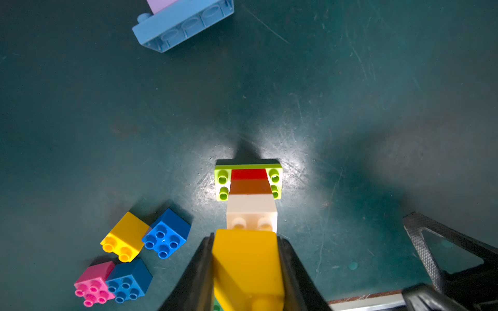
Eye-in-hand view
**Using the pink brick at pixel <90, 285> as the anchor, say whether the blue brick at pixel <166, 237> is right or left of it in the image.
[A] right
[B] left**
A

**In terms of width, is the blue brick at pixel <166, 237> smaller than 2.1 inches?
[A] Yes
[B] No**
A

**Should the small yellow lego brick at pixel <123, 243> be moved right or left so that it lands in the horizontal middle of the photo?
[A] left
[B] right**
B

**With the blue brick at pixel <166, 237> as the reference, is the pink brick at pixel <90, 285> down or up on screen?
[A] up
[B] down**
B

